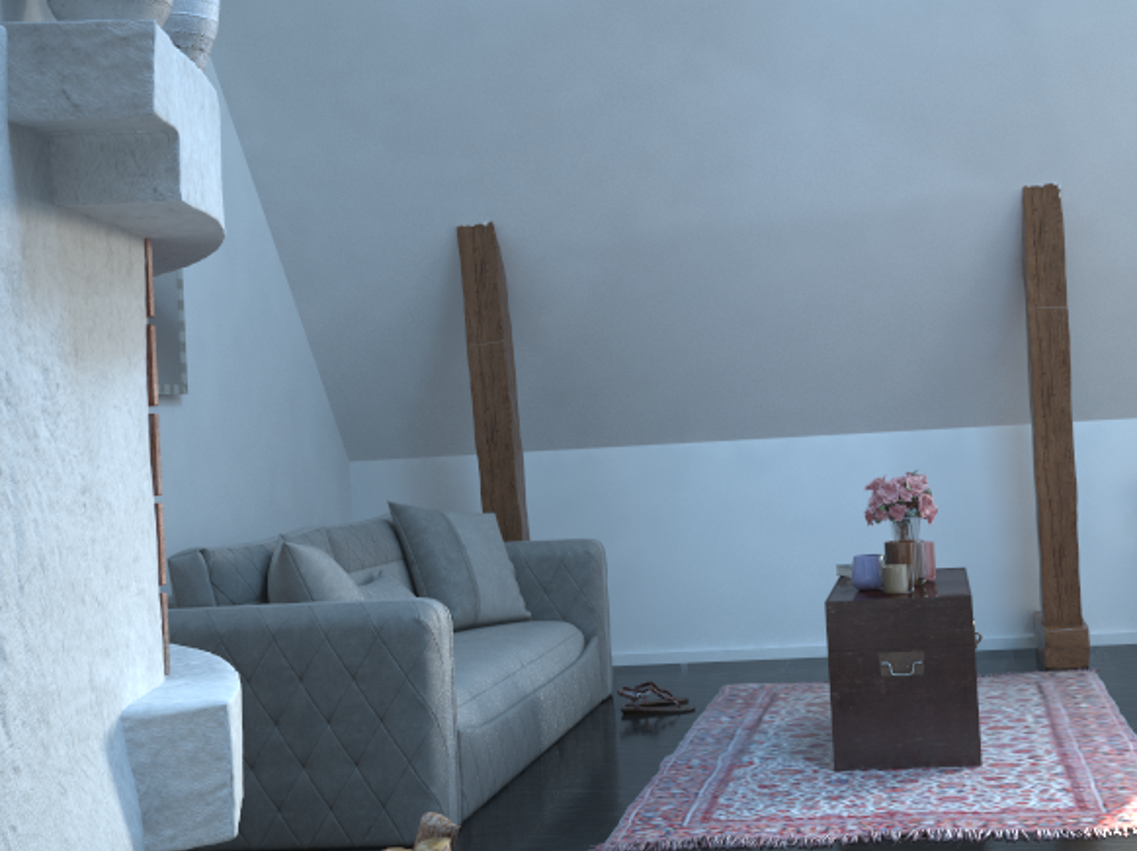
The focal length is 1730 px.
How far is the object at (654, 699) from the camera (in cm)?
623.6
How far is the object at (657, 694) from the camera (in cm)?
639.5
